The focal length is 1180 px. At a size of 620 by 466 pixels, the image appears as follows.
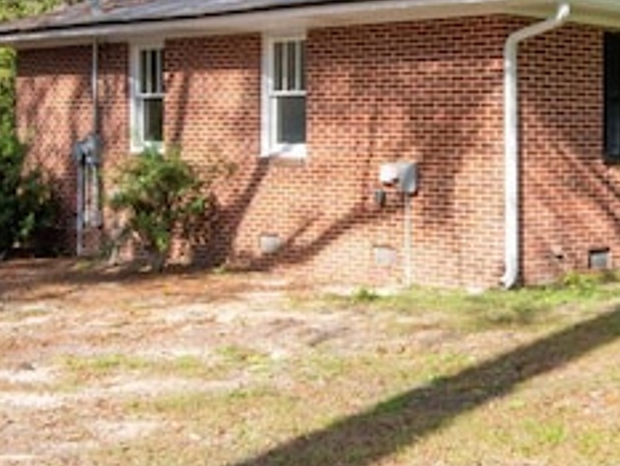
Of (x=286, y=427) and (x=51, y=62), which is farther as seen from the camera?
(x=51, y=62)

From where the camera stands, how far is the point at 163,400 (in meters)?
6.97

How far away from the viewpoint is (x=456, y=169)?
11128mm

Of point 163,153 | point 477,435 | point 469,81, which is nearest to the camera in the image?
point 477,435

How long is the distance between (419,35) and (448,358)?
452cm

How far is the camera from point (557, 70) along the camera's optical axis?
11.1 metres

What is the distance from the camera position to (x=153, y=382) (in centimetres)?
751

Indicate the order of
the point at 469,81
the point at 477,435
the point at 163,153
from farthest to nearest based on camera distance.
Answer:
the point at 163,153
the point at 469,81
the point at 477,435

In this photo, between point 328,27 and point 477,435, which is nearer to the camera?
point 477,435

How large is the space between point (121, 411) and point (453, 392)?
1.86 meters

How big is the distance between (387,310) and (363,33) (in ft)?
10.7

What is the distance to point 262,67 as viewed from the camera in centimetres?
1323

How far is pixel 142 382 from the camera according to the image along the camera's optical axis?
24.7 feet

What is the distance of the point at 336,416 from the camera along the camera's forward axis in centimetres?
641

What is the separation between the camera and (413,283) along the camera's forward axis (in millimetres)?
11570

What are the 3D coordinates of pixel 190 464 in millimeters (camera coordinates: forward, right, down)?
(5597, -532, 1058)

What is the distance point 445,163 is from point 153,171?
3567mm

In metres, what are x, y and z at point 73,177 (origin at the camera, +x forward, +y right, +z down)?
(15.99, -3.02, -0.74)

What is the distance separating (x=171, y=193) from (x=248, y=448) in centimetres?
784

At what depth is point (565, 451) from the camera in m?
5.52

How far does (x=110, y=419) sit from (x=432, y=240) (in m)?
5.44

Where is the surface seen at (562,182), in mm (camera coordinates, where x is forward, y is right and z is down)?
(11234, 2448, -490)

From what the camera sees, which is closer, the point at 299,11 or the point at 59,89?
the point at 299,11
